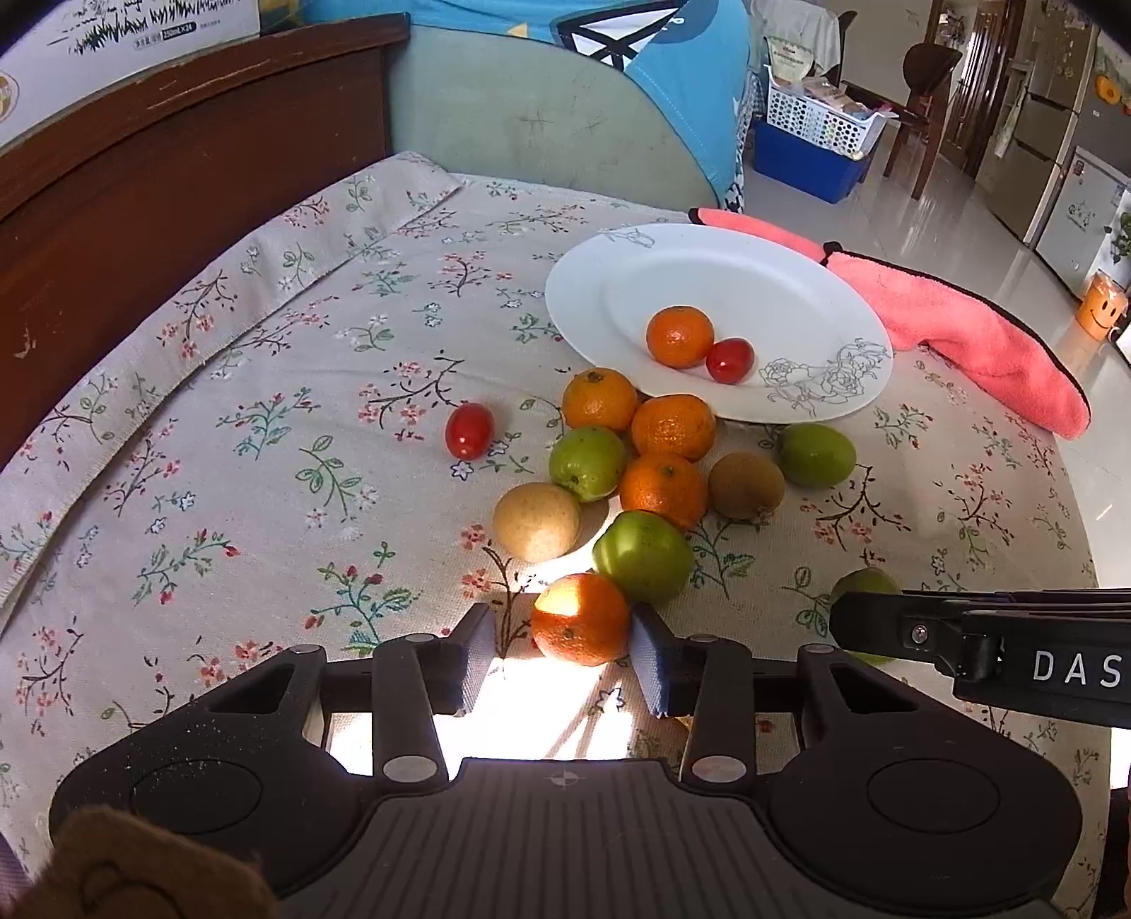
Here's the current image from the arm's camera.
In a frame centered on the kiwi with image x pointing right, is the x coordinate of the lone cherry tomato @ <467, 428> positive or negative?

negative

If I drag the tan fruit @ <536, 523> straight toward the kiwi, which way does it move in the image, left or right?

right

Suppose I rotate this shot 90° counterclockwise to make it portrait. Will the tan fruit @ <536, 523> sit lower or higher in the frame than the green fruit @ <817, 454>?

lower

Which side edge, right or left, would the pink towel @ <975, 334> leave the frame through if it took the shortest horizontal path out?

right

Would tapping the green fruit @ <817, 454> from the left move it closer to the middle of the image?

no

